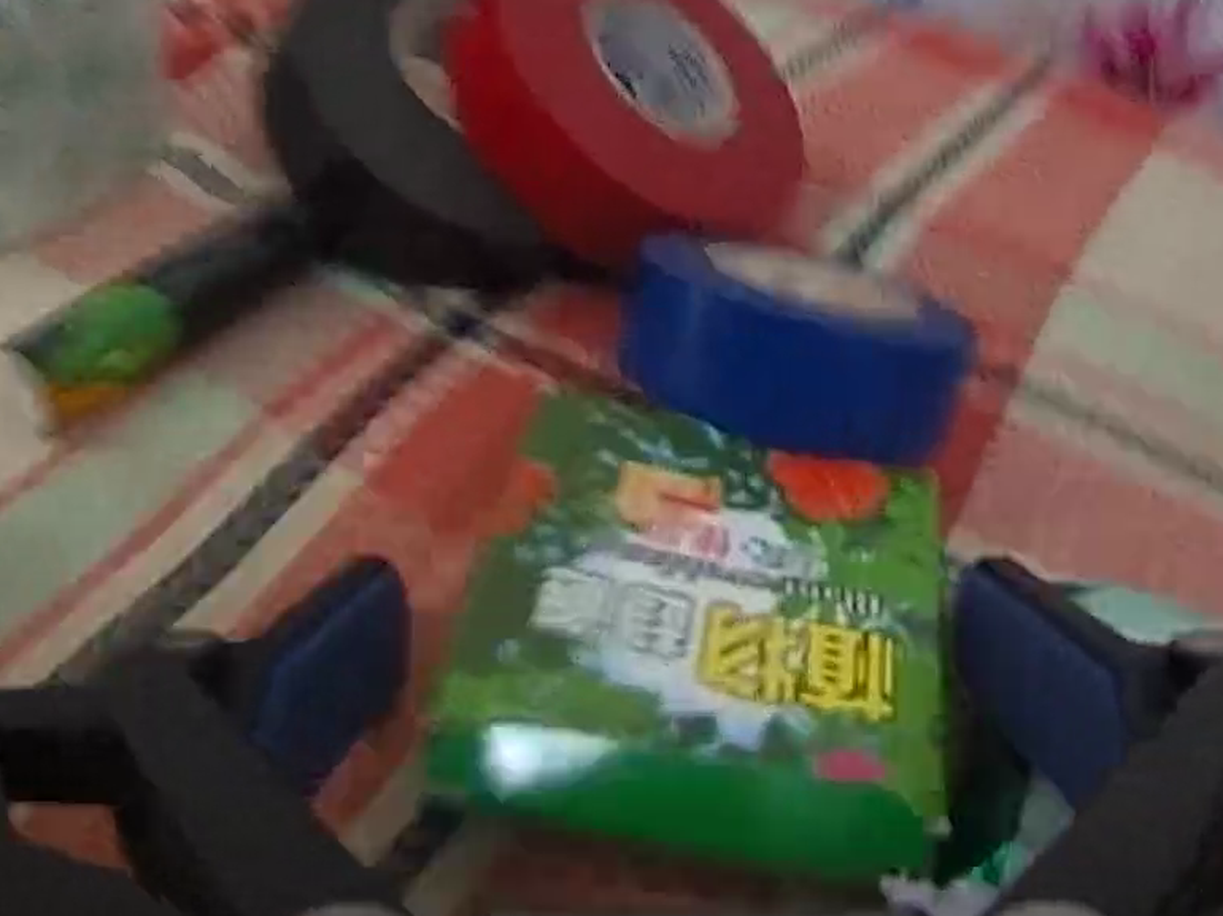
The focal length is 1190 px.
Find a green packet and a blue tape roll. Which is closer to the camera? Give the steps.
Green packet: at (699, 631), depth ≈ 13.4 cm
Blue tape roll: at (796, 351), depth ≈ 16.5 cm
Comparison: 13.4 < 16.5
Closer to the camera: green packet
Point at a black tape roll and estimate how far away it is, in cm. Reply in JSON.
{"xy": [391, 186], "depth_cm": 18.7}
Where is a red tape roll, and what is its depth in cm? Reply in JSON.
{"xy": [610, 86], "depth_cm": 20.3}
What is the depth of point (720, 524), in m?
0.15
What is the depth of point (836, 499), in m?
0.16
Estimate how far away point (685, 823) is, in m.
0.12
